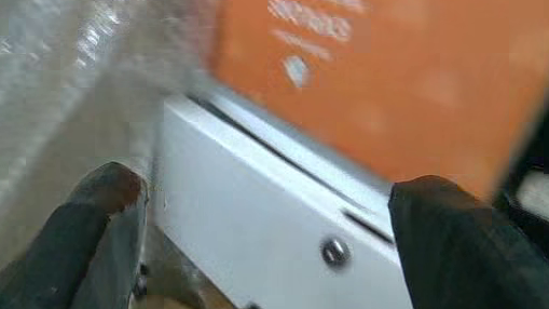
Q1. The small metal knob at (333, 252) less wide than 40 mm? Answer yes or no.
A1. yes

